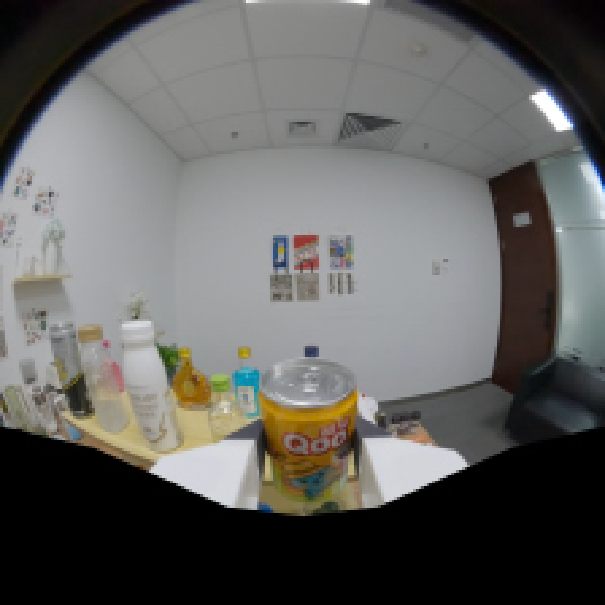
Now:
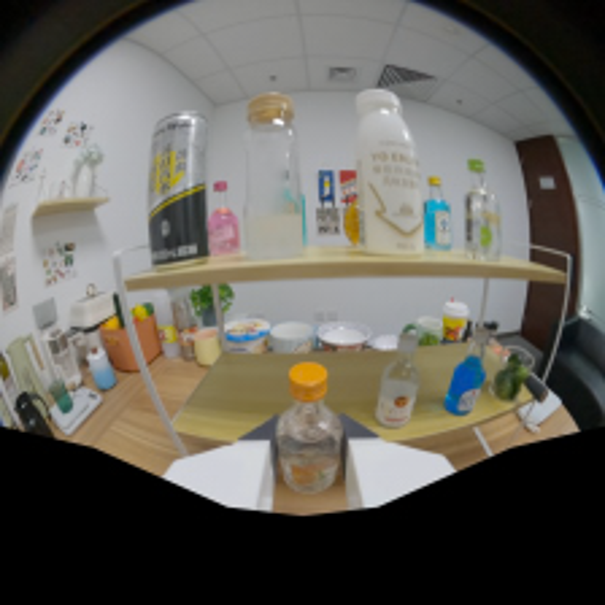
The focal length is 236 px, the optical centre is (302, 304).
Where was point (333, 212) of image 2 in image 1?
[287, 279]
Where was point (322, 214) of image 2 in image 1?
[276, 281]
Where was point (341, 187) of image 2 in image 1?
[295, 253]
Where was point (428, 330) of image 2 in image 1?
hidden
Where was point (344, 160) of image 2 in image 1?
[302, 224]
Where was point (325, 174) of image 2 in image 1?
[279, 239]
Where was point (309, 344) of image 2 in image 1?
hidden
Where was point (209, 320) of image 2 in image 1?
hidden
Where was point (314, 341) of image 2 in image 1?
hidden
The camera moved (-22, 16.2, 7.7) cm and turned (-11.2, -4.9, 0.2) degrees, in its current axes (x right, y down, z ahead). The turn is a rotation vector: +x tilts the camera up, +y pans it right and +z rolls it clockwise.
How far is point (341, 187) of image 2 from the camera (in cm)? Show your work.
Same point in image 1: (295, 253)
Lens distortion: too large to triangulate
Estimated depth ≈ 176.5 cm
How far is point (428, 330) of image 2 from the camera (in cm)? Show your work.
Same point in image 1: hidden, so can't triangulate
Estimated depth ≈ 61.1 cm
